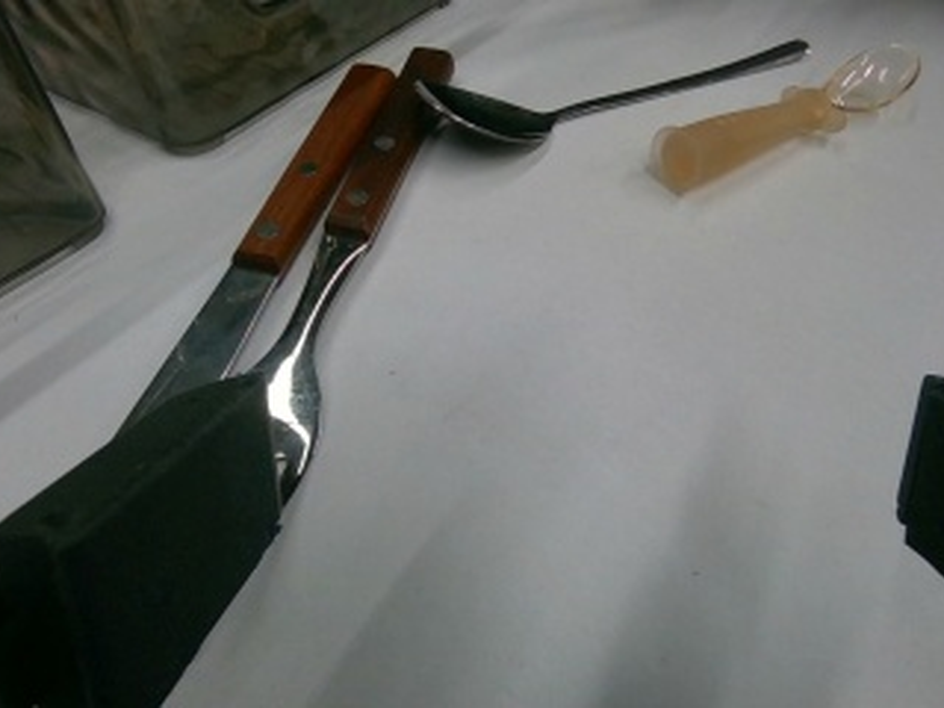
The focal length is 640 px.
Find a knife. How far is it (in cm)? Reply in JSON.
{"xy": [199, 361], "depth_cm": 14.7}
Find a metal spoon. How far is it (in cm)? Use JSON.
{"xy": [502, 122], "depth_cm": 20.8}
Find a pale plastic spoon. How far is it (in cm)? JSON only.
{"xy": [703, 148], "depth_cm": 20.0}
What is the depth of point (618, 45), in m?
0.266
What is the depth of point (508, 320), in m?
0.169
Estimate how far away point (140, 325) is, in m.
0.157
